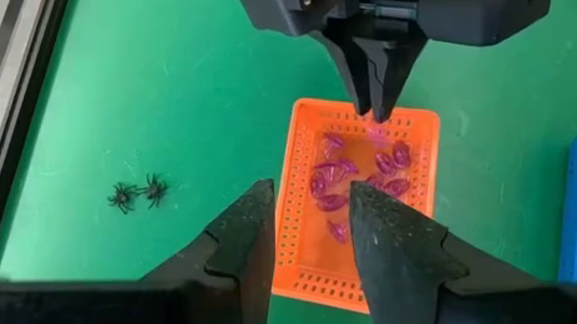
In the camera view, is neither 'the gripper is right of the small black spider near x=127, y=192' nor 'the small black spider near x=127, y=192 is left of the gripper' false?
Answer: Yes
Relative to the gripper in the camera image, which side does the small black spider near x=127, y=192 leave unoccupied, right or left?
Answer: Right
